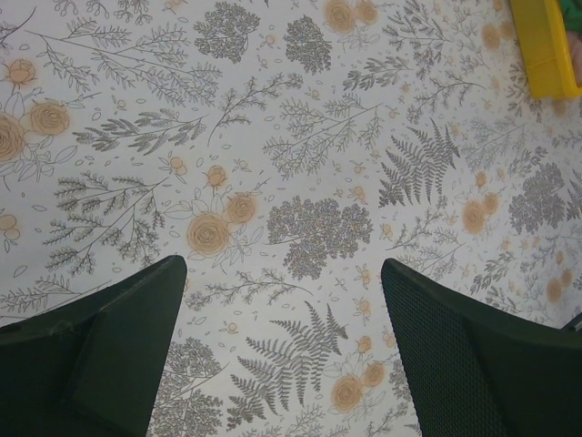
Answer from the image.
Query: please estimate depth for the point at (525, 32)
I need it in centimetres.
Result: 52.4 cm
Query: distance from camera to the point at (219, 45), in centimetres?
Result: 34.6 cm
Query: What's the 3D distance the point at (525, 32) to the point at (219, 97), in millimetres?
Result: 486 mm
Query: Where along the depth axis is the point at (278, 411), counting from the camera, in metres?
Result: 0.363 m
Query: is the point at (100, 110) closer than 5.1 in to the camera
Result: Nope
